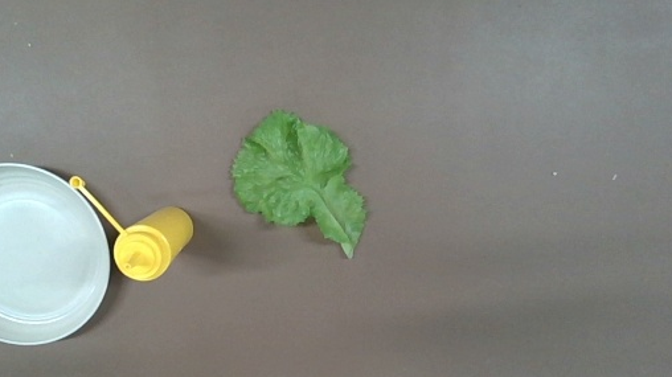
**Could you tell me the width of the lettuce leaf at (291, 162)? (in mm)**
Probably around 143 mm.

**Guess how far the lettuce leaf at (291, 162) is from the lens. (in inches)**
It's about 21.0 in away.

